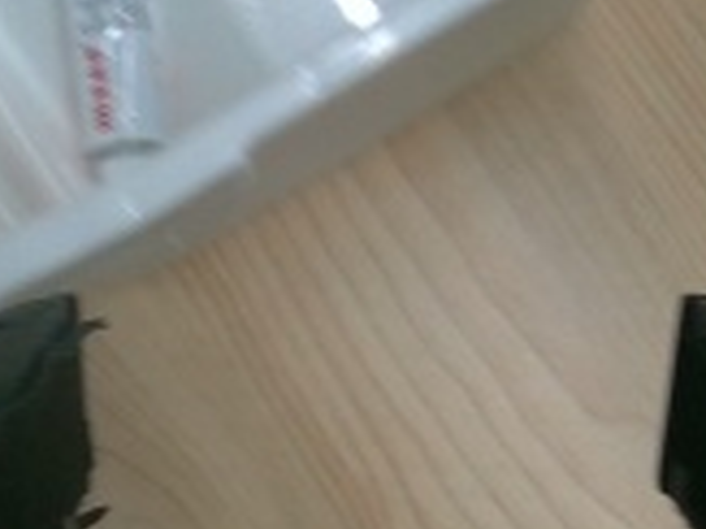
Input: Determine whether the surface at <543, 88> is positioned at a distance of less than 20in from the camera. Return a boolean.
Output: true
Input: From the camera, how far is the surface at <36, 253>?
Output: It's 4.8in away.
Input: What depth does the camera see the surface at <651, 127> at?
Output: About 10.2in from the camera.
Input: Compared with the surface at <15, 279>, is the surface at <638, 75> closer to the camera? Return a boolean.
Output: false
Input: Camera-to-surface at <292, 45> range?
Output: Maybe 9.9in.
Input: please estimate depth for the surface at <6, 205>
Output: 9.6in from the camera.
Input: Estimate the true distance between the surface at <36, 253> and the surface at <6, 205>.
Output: That's roughly 5.1in.
